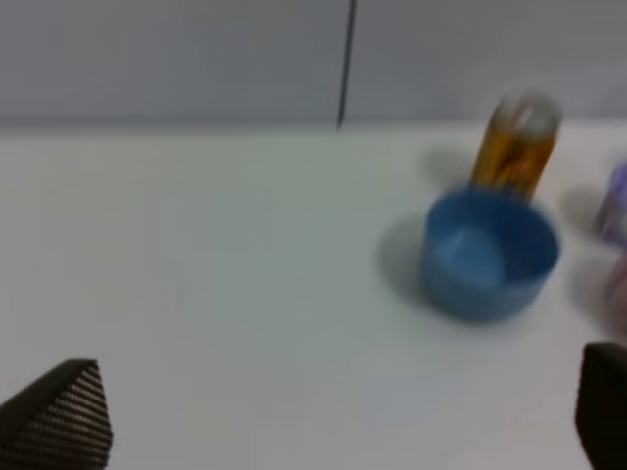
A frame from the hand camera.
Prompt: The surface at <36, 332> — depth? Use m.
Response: Around 0.432m

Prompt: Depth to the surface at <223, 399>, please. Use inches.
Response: Around 16.0in

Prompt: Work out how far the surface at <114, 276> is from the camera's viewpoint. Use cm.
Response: Around 47.7cm

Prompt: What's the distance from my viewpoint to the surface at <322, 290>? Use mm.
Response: Around 487mm

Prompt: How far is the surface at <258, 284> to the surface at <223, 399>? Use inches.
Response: Around 4.3in

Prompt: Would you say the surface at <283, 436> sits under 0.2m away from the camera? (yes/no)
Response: No

